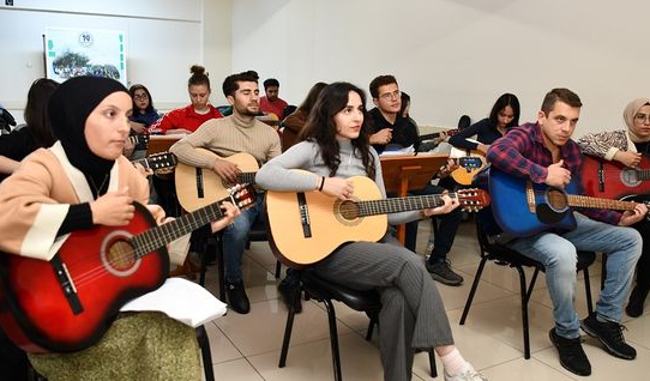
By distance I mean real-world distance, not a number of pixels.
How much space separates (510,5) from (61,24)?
7.34 m

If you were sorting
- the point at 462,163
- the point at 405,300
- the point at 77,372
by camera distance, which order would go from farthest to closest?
the point at 462,163
the point at 405,300
the point at 77,372

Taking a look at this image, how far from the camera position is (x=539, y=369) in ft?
7.93

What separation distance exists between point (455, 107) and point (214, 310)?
4258 mm

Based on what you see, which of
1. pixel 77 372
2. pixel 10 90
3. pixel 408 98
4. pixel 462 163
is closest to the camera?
pixel 77 372

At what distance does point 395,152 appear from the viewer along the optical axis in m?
3.29

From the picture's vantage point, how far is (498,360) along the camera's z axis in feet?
8.17

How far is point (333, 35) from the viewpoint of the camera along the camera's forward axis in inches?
270

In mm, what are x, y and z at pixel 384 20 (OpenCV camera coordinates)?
(674, -1926, 6007)

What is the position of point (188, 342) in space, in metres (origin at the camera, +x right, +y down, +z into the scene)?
(-0.37, 0.41, 1.45)

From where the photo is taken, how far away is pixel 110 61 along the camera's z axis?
29.8 ft

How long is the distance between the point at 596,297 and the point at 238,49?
7898 mm

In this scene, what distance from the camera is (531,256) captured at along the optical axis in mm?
2490

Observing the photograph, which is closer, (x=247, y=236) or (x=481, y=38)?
(x=247, y=236)

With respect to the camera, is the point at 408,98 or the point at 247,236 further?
the point at 408,98

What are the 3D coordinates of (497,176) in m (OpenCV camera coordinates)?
(0.82, -0.07, 2.51)

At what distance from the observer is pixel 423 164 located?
3127 mm

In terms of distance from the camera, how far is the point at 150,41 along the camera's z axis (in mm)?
9426

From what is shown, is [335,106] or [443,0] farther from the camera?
[443,0]

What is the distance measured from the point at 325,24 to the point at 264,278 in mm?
4513

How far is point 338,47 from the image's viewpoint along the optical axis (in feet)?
22.3

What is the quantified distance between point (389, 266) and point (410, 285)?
0.10 m

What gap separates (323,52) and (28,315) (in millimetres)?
6255
